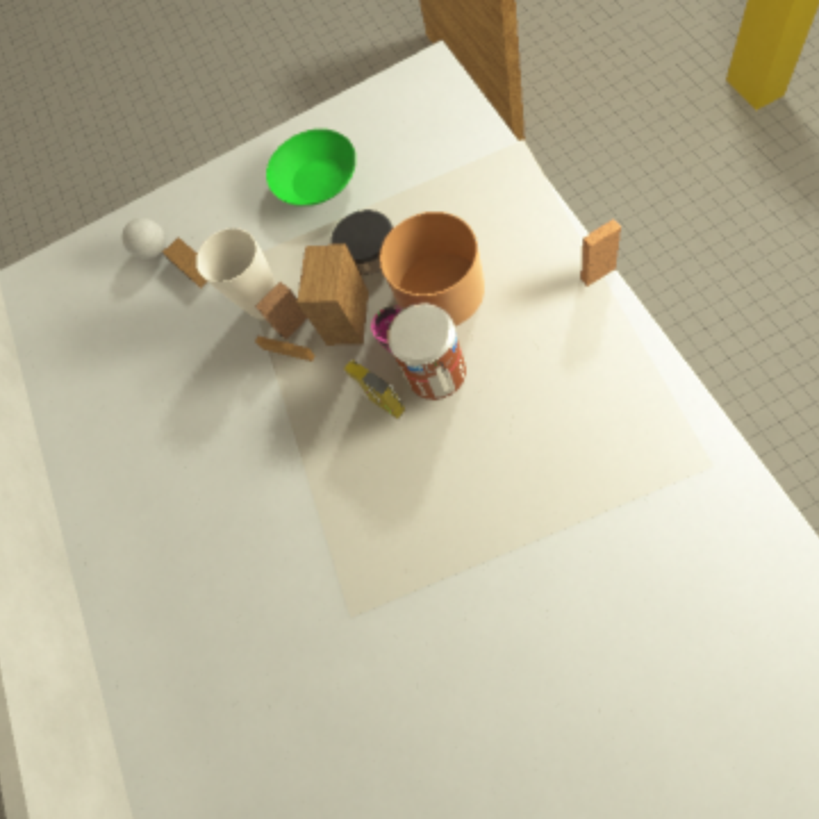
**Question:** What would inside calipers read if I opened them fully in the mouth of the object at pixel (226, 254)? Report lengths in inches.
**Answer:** 3 inches.

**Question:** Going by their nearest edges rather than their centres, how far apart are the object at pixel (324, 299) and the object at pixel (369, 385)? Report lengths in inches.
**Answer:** 2 inches.

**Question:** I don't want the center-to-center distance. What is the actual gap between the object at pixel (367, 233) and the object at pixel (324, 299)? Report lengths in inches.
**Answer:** 1 inch.

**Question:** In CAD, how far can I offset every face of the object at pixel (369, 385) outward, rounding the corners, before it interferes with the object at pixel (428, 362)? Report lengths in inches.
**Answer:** 1 inch.

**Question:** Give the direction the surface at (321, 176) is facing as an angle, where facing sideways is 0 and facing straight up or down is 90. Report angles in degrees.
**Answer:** 90 deg.

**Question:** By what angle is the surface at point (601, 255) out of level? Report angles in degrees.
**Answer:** 90 deg.

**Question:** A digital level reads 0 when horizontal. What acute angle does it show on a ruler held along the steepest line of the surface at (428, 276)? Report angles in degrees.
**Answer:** 0 deg.

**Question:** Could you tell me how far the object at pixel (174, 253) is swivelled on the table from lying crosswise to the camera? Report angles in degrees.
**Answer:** 44 deg.

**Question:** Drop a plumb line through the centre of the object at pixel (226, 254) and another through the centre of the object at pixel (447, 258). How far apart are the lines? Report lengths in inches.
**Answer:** 9 inches.

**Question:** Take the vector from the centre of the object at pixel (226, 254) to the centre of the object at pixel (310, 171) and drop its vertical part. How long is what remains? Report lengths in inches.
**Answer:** 8 inches.

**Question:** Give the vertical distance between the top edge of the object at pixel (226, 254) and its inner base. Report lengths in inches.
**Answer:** 5 inches.

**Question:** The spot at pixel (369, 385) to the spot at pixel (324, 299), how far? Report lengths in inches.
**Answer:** 4 inches.

